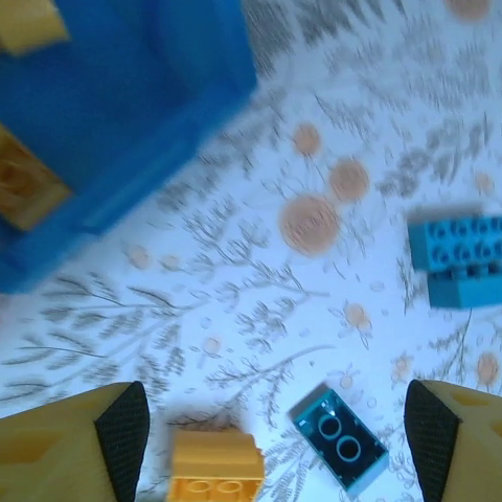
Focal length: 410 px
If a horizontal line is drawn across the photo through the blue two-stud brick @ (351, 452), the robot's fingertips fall above it.
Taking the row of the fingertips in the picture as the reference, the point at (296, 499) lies below it.
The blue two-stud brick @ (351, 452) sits 16.1 cm from the gripper's fingertips.
